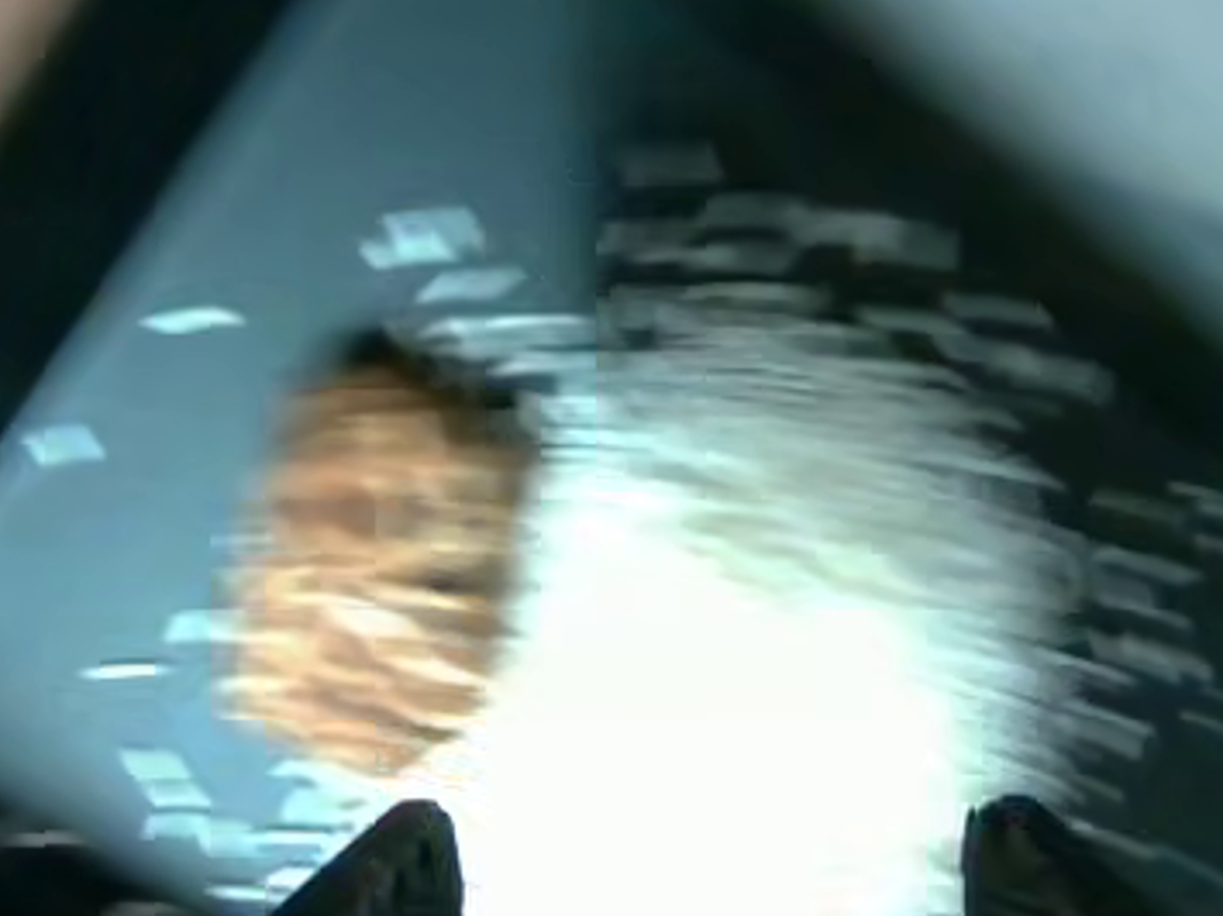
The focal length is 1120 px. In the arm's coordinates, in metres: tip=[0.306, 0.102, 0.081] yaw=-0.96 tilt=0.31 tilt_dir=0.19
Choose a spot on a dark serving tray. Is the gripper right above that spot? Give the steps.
Dark serving tray: pixel (397, 25)
Going straight down, the gripper lands at: (639, 582)
Gap right in the image ≈ -0.035 m
Gap up in the image ≈ 0.083 m
Image right, in the arm's axes = (cos(yaw), sin(yaw)) = (cos(-0.96), sin(-0.96)) = (0.574, -0.819)
Image up, in the arm's axes = (-sin(yaw), cos(yaw)) = (0.819, 0.574)
Move = gap right * image right + gap up * image up = -0.035 * (0.574, -0.819) + 0.083 * (0.819, 0.574) = (0.048, 0.076) m
New position = tip + move = (0.306, 0.102) + (0.048, 0.076) = (0.354, 0.178) m
Length of the move = sqrt(0.048^2 + 0.076^2) = 0.090 m
Lined up (within 0.02 m)? 0.090 >= 0.02, so no
